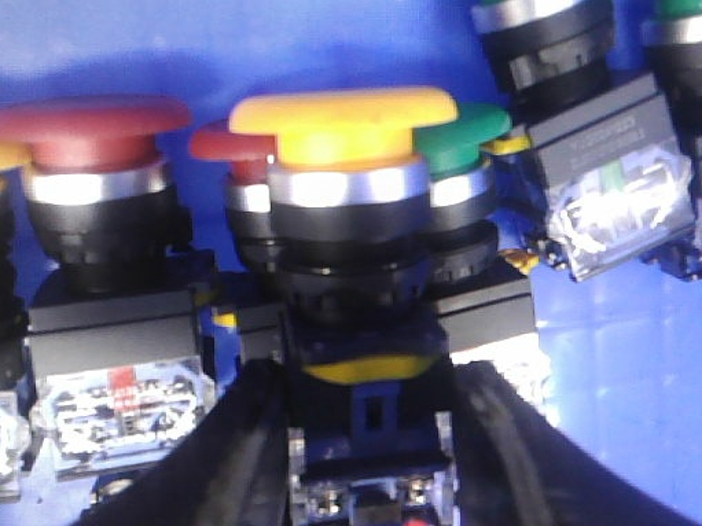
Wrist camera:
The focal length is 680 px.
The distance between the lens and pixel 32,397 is 13.3 cm.
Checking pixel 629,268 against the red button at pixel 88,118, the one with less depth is the red button at pixel 88,118.
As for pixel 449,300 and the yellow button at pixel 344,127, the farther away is pixel 449,300.
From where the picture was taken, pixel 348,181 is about 10.6 cm away.
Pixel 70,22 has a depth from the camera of 14.4 cm.
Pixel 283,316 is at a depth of 12.0 cm.
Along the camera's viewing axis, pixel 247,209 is 12.7 cm out.
